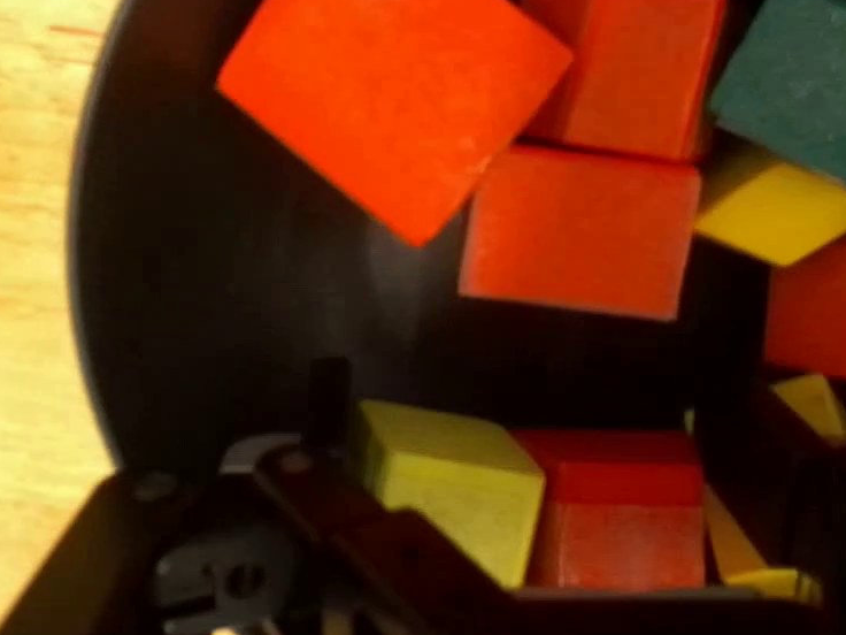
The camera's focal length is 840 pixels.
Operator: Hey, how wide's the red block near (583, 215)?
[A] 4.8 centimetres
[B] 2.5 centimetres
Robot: [B]
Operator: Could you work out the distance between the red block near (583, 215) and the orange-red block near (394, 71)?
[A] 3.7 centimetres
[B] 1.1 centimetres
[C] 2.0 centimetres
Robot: [A]
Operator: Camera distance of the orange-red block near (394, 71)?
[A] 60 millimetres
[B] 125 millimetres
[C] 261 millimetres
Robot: [B]
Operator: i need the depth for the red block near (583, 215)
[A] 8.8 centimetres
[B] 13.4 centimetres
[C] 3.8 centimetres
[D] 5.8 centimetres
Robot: [B]
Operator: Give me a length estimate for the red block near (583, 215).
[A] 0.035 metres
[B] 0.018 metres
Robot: [A]
